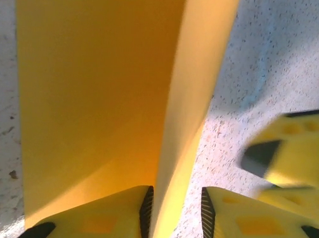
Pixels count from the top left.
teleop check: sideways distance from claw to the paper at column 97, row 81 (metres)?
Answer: It's 0.028 metres to the left.
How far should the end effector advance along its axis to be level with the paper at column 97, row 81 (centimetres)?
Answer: 1.2 centimetres ahead.
